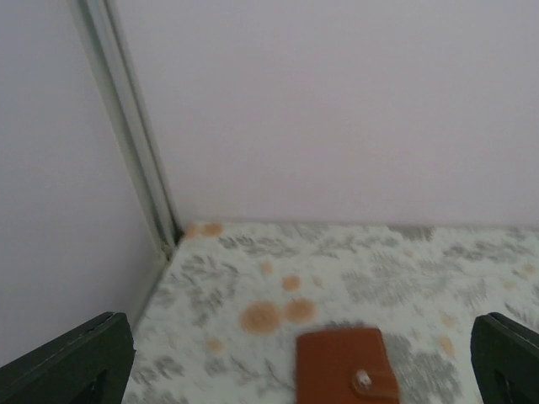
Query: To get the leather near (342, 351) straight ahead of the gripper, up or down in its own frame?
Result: You'd move down.
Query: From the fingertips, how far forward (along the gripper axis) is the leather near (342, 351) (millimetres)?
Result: It's 161mm.
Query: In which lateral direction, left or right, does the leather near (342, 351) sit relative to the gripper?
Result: Right for the leather near (342, 351).
